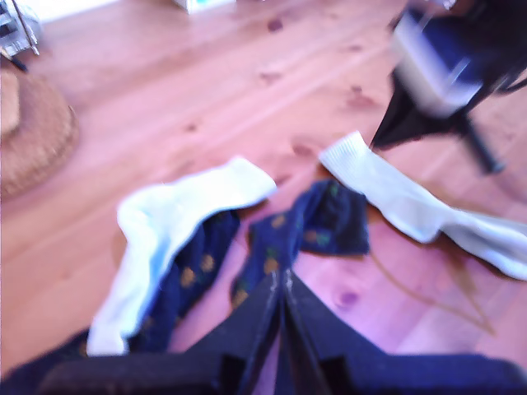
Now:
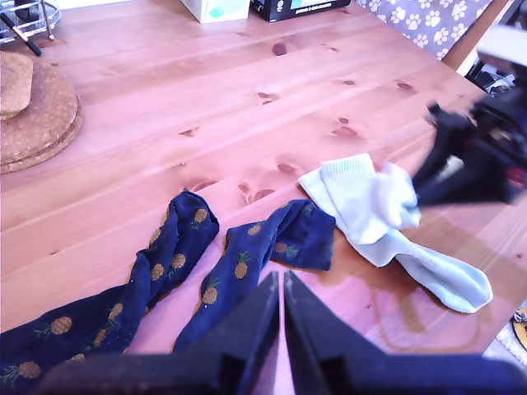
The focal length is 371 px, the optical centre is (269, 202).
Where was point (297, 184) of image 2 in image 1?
[318, 164]
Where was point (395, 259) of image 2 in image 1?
[440, 231]
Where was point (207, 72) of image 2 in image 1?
[203, 61]
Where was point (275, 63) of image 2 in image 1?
[272, 40]
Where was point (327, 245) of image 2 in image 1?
[361, 226]
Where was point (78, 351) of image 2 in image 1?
hidden
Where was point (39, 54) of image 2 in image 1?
[25, 71]
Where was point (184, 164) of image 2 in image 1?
[192, 162]
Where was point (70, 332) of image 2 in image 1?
hidden
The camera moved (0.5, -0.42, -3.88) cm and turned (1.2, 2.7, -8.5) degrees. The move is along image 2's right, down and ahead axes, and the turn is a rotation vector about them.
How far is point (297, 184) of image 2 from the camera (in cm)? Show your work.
Match in image 1: (318, 164)
Lens distortion: small
Corrected for the turn = (318, 164) rotated by (-1.2, -2.7, 8.5) degrees = (305, 178)
Disparity in x = 305 - 297 = 8 px, too small to triangulate
Estimated depth ≈ 47.0 cm
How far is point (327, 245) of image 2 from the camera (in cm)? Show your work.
Match in image 1: (361, 226)
Lens distortion: small
Corrected for the turn = (361, 226) rotated by (-1.2, -2.7, 8.5) degrees = (338, 245)
Disparity in x = 338 - 327 = 11 px
Pixels from centre = 338 - 269 = 69 px
Depth = (focal length · move right - pixels from centre · move ahead) / disparity = (371 · 0.5 - 69 · (-3.88)) / 11 = (185.5 - (-267.72)) / 11 = 453.22 / 11 = 41.2 cm
